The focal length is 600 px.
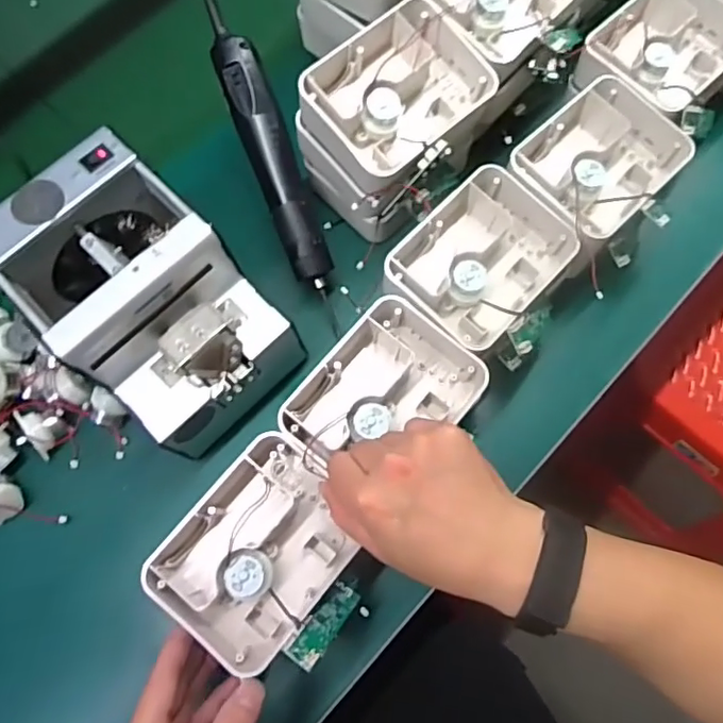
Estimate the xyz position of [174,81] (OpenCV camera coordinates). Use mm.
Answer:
(-193, -290, 628)

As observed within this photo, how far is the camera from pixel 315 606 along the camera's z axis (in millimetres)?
386

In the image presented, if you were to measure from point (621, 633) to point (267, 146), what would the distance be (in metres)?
0.421

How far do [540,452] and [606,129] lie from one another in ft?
0.888

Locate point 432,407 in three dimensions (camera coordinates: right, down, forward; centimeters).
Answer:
(5.3, 3.4, 44.8)

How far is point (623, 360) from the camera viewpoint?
48.7 centimetres

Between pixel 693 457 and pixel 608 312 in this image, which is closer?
pixel 608 312

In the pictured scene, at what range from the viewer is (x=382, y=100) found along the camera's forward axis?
17.25 inches

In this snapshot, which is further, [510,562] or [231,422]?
[231,422]

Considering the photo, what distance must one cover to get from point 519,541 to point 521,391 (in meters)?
0.189

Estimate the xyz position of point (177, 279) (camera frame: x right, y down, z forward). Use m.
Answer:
(-0.121, -0.054, 0.402)

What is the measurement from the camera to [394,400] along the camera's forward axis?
0.445 m

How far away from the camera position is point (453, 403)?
44.9cm

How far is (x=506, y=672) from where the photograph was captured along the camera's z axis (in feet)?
1.838

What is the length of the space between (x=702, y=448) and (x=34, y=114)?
83.7 cm

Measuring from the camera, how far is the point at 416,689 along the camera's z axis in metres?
0.555

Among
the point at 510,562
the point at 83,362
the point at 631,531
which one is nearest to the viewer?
the point at 510,562

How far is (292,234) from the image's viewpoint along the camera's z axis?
1.622 feet

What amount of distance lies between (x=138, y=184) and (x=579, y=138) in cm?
36.0

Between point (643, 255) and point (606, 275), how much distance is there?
1.74 inches

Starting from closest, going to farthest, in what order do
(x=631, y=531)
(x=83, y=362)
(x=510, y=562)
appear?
(x=510, y=562)
(x=83, y=362)
(x=631, y=531)

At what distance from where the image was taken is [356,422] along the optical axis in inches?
16.21
